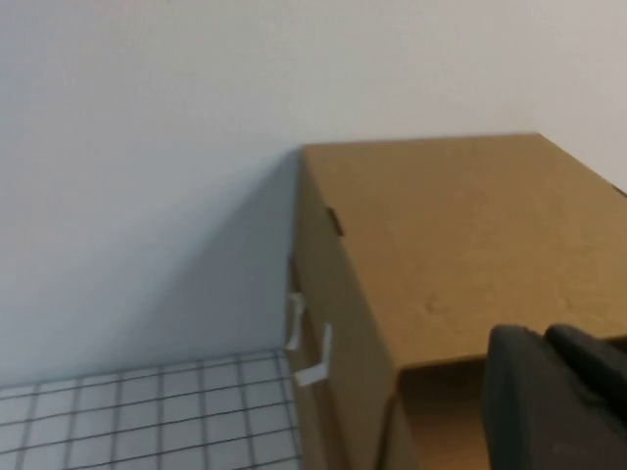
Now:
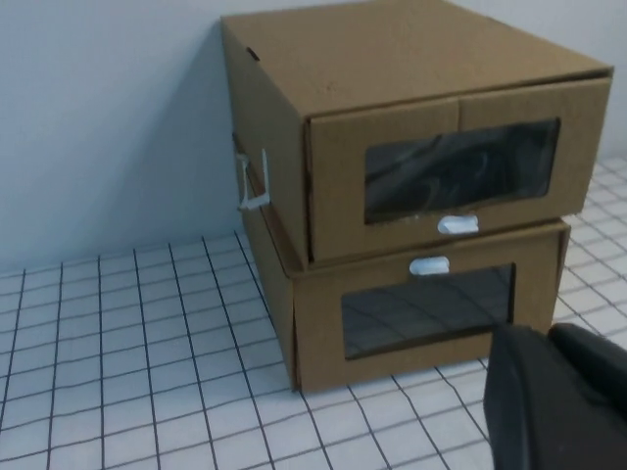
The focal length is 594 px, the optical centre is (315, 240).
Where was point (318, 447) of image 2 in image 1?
out of view
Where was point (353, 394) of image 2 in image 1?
out of view
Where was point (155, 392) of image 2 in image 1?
out of view
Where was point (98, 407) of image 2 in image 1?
out of view
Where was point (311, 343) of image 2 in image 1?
out of view
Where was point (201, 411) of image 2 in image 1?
out of view
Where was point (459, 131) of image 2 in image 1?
hidden
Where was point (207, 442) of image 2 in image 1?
out of view
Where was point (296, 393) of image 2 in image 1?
out of view
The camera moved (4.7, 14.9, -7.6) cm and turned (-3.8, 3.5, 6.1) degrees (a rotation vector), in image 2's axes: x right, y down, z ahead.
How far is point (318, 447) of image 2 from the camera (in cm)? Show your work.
Same point in image 1: out of view, so can't triangulate
Estimated depth ~ 51.8 cm
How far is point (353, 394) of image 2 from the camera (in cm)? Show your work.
Same point in image 1: out of view, so can't triangulate
Estimated depth ~ 56.5 cm
